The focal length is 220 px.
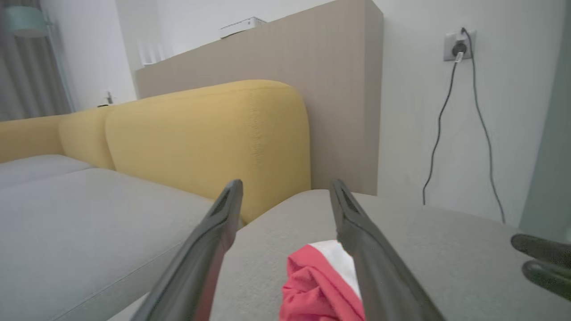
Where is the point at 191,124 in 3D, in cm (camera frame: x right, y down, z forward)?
(-30.0, -14.7, 69.5)

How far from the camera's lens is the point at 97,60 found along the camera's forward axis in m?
1.665

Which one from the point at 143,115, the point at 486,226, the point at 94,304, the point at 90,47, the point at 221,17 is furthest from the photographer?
the point at 90,47

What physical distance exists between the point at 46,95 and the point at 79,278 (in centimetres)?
323.6

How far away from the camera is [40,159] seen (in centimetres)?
147.5

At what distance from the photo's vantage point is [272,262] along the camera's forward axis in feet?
1.102

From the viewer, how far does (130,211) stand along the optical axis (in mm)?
576

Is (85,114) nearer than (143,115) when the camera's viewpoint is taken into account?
No

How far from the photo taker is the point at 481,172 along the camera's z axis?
795 mm

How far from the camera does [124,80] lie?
150.1 centimetres

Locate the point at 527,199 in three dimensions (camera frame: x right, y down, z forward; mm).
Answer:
(864, 105, 737)

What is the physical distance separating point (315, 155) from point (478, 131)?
595mm

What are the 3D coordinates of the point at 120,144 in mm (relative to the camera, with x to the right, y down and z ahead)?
(-842, -135, 1090)

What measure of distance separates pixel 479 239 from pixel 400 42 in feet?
2.560

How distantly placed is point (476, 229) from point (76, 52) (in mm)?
2980

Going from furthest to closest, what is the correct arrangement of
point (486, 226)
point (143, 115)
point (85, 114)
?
1. point (85, 114)
2. point (143, 115)
3. point (486, 226)

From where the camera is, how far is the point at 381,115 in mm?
941

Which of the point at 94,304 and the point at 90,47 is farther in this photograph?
the point at 90,47

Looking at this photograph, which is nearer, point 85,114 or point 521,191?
point 521,191

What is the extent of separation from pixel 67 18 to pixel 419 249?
303.1cm

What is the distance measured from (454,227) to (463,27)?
73.4 centimetres

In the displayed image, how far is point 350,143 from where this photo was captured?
29.81 inches

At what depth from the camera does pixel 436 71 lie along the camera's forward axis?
78.7 cm
